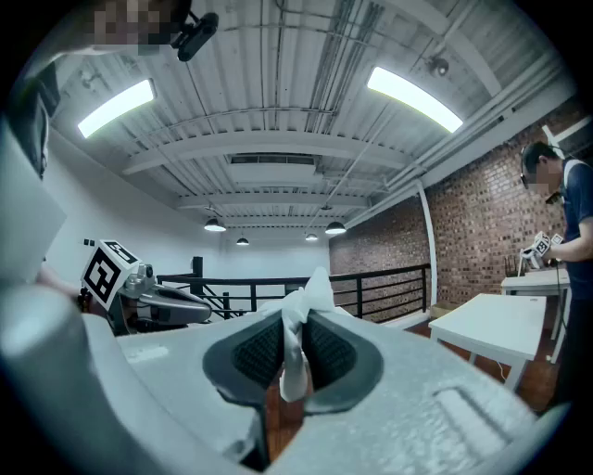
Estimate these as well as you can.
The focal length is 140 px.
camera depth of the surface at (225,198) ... 11 feet
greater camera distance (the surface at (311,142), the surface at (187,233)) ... the surface at (187,233)
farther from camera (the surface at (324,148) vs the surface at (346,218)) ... the surface at (346,218)
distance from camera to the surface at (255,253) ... 19 feet
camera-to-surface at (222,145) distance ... 5 feet
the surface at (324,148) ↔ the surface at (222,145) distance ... 5 feet
